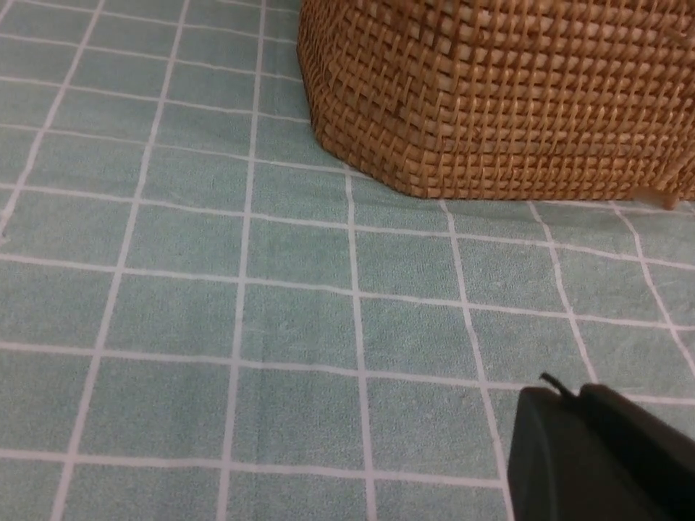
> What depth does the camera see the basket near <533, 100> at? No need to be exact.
Roughly 29 cm
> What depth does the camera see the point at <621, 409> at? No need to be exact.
Roughly 10 cm
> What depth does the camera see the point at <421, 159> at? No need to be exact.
Roughly 30 cm
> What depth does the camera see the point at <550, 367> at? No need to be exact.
Roughly 26 cm
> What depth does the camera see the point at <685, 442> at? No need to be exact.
Roughly 10 cm
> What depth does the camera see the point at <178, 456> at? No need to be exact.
Roughly 20 cm
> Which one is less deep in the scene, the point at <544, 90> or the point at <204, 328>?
The point at <204, 328>
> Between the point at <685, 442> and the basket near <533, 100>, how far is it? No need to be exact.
Roughly 22 cm
